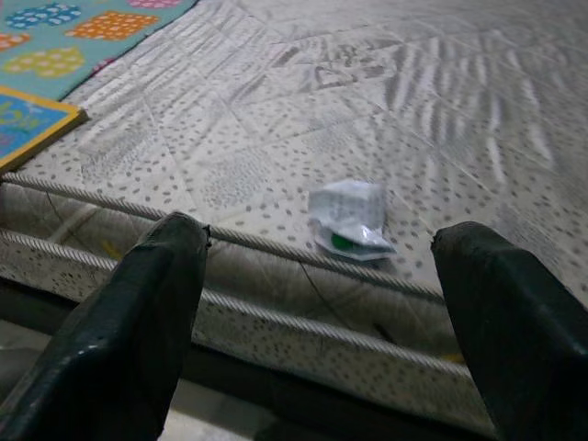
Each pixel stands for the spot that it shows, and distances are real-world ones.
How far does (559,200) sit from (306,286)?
0.293 meters

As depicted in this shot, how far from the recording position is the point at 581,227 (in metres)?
0.374

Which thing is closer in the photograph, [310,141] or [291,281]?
[291,281]

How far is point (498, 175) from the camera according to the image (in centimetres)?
42.7

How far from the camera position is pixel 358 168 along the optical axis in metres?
0.433

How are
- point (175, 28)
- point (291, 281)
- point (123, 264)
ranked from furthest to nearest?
point (175, 28)
point (291, 281)
point (123, 264)

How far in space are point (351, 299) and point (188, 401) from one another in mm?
458

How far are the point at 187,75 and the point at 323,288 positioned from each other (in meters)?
0.429

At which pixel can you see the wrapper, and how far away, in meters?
(348, 218), 0.350 meters

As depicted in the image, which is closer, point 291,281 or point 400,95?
point 291,281

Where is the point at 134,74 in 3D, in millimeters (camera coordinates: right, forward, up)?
(-250, 593, 231)

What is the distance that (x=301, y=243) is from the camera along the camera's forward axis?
35.7 cm

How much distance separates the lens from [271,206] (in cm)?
39.0

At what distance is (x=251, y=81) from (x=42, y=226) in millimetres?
349

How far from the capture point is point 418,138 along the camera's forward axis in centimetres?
47.7

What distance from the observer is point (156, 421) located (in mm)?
70

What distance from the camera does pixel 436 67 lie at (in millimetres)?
622

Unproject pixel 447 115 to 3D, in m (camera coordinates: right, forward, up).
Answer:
(0.217, 0.517, 0.145)
